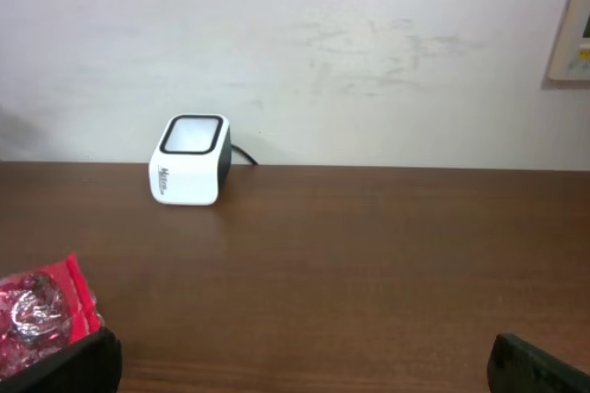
Splitting the photo down the middle, which half would be safe to throw away if the white barcode scanner is needed, right or left? Format: JSON
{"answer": "right"}
Which gripper side, left or right, should face the white barcode scanner for a sideways push, as the camera sees it? Format: JSON
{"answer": "left"}
